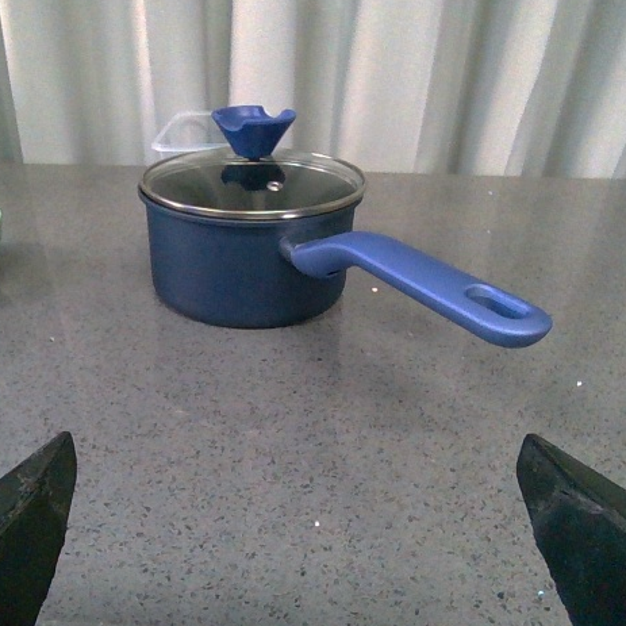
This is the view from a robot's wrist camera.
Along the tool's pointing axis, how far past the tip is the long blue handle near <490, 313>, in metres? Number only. 0.121
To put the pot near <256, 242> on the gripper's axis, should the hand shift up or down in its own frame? down
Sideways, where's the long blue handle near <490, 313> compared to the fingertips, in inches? right 3.7
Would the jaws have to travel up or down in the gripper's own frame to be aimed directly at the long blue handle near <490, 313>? down
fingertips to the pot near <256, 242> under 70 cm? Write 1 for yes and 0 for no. 1
